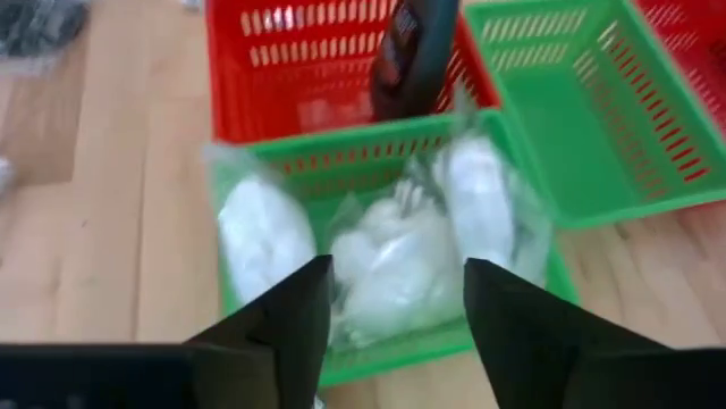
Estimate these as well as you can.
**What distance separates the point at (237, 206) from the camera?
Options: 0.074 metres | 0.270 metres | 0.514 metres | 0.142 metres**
0.142 metres

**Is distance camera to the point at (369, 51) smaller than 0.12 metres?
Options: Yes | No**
No

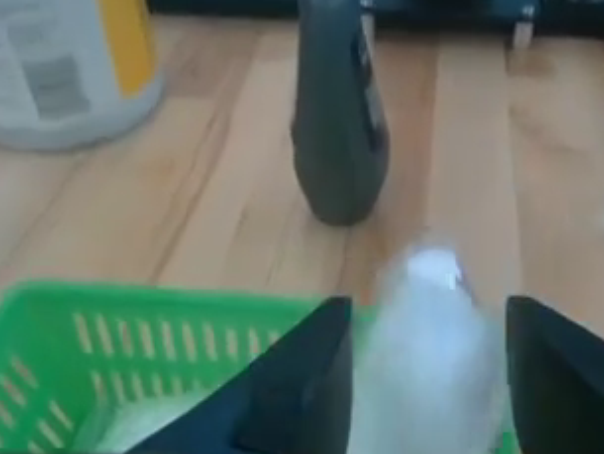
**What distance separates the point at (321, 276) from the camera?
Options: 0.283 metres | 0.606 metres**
0.283 metres

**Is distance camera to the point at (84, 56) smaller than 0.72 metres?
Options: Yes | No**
Yes

